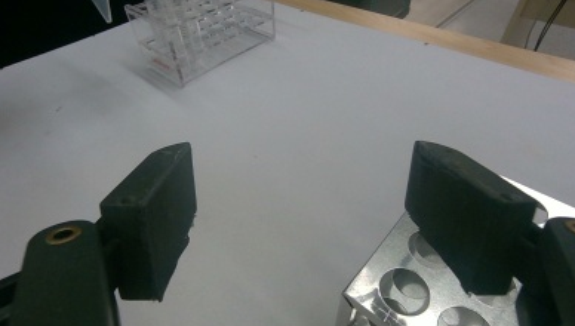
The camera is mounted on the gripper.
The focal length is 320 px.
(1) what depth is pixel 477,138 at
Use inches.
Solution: I'd estimate 11.4 in.
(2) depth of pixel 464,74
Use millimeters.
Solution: About 363 mm from the camera.
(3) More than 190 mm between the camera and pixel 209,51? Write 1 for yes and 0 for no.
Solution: 1
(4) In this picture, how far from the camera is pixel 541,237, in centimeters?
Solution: Approximately 6.8 cm.
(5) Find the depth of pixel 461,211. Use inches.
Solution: 3.2 in from the camera.
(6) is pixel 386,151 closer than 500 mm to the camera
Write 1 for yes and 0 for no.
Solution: 1
